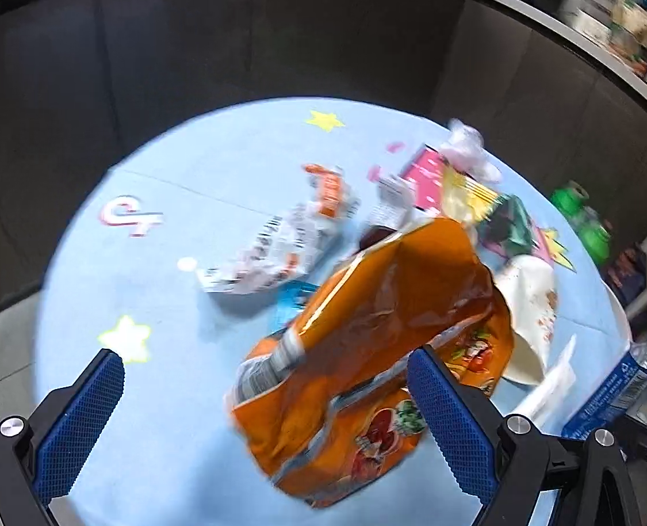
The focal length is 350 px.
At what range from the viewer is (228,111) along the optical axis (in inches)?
14.88

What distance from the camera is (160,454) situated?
161mm

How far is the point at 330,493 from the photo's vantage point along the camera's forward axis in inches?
6.01

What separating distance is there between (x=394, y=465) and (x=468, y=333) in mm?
89

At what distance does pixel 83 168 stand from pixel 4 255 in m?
0.300

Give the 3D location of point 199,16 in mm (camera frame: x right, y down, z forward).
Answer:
(-235, -508, 565)

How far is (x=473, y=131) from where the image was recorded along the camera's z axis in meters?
0.369

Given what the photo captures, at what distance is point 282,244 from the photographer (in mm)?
242

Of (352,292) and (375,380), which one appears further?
(375,380)

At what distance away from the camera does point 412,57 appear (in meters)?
1.144

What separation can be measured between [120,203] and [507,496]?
31.4cm

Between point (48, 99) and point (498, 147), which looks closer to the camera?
point (48, 99)

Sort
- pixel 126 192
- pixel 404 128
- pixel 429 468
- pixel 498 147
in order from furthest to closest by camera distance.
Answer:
pixel 498 147 > pixel 404 128 > pixel 126 192 > pixel 429 468

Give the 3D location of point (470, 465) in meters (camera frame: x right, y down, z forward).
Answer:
(0.038, 0.049, 0.072)

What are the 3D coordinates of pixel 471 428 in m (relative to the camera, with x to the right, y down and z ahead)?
(0.038, 0.040, 0.075)

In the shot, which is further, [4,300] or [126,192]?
[4,300]

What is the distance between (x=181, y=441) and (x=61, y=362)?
9.5cm

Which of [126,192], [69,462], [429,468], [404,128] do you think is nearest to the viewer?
[69,462]

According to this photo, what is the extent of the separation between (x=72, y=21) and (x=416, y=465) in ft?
2.494

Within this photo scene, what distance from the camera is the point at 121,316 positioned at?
0.206 m

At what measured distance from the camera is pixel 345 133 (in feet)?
1.270

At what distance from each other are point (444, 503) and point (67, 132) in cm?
80.2

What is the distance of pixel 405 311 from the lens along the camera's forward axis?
14.9 cm
